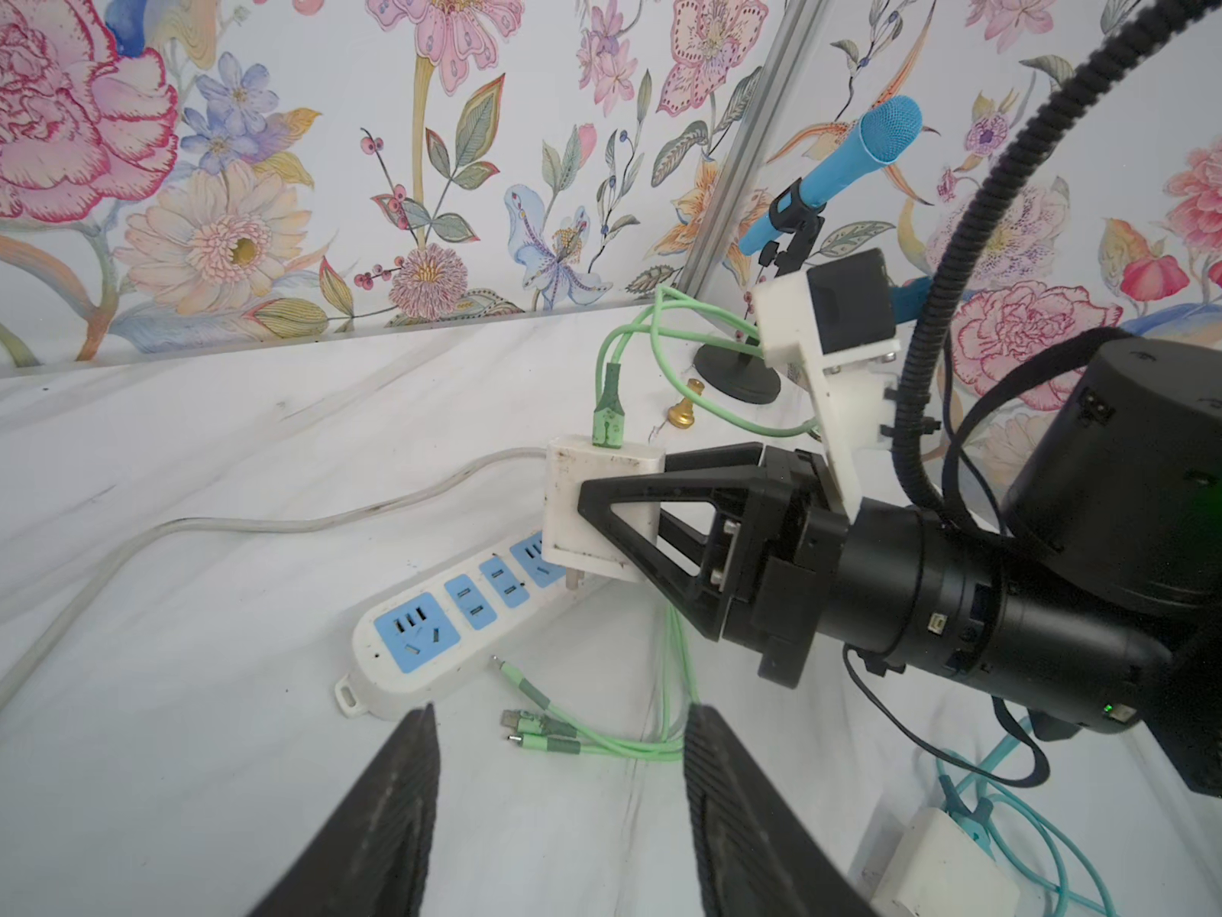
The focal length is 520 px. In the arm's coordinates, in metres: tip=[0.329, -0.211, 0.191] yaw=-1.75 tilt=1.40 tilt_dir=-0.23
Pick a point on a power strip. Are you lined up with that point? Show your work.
Power strip: pixel (428, 641)
Spot straight below the gripper: below the picture
Gap right in the picture ≈ -0.032 m
Gap up in the picture ≈ 0.111 m
Picture right, in the arm's axes = (cos(yaw), sin(yaw)) = (cos(-1.75), sin(-1.75)) = (-0.178, -0.984)
Picture up, in the arm's axes = (-sin(yaw), cos(yaw)) = (0.984, -0.178)
Move = gap right × picture right + gap up × picture up = -0.032 × (-0.178, -0.984) + 0.111 × (0.984, -0.178) = (0.115, 0.012) m
New position = tip + move = (0.329, -0.211) + (0.115, 0.012) = (0.444, -0.199) m
Distance to move = √(0.115² + 0.012²) = 0.116 m
Lined up (within 0.02 m)? 0.116 ≥ 0.02, so no
